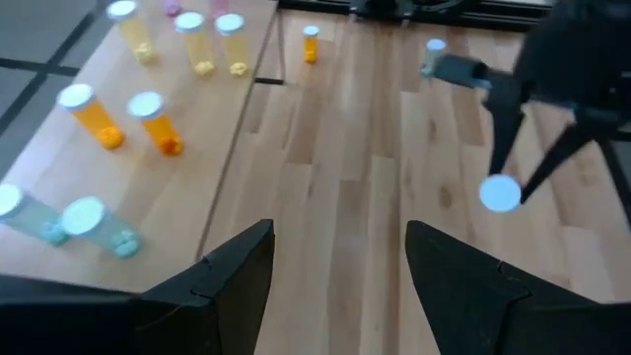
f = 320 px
**Straight-line from the fingertips, is the white cap at [145, 106] further than 40cm away? Reply YES or NO.**
NO

**Suppose the gripper extends 10cm forward. Do the fingertips end up short of the point level with the yellow medicine bottle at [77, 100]? Reply YES or NO.**
YES

**Are the parallel jaws to the right of the yellow medicine bottle? Reply YES or NO.**
YES

